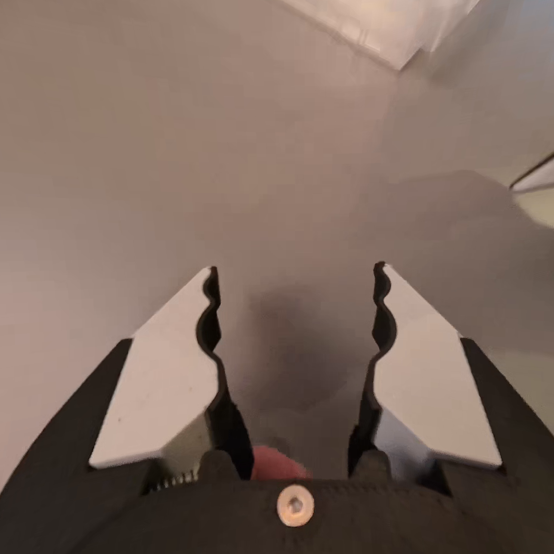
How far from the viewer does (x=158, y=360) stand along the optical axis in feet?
0.270

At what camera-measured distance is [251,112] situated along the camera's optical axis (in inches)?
9.08

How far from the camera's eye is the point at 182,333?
92mm

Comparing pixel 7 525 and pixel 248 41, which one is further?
pixel 248 41

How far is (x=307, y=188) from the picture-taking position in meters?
0.209

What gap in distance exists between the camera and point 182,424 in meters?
0.065

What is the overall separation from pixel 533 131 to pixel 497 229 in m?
0.102

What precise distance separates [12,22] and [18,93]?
2.74 inches

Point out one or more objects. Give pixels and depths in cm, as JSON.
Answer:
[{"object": "bare bench", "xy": [94, 132], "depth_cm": 21.9}]

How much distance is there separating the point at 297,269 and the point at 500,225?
14.8 centimetres

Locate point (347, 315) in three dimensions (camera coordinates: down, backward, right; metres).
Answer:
(0.024, -0.177, 0.043)

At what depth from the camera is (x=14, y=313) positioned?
0.174 meters

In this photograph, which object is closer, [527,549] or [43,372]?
[527,549]

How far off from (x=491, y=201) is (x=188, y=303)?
221 millimetres

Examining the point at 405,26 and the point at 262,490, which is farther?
the point at 405,26

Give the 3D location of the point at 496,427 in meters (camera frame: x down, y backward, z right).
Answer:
(0.033, -0.059, 0.047)

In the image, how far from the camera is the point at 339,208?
20.4 centimetres

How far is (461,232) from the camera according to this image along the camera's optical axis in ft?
0.656
